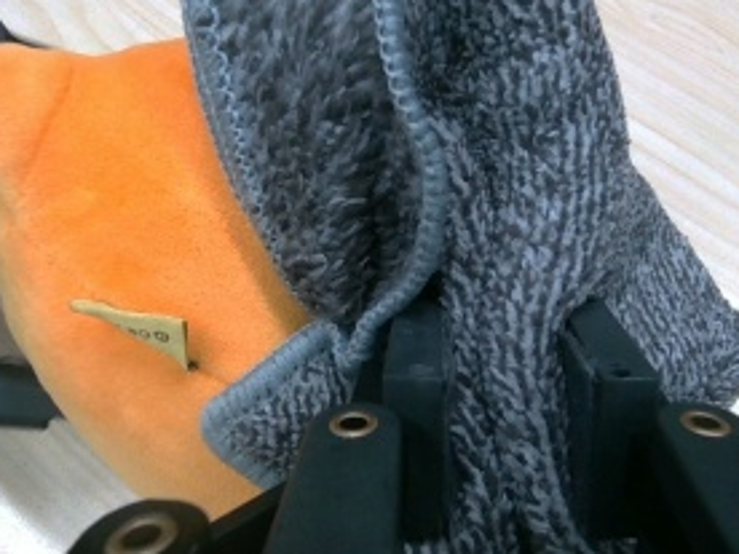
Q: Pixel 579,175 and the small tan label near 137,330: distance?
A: 0.079 m
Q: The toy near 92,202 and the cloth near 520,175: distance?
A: 0.074 m
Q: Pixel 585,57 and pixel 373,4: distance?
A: 0.033 m
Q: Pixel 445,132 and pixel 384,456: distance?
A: 0.048 m
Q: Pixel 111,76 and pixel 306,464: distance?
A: 0.096 m
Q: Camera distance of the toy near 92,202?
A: 0.109 m
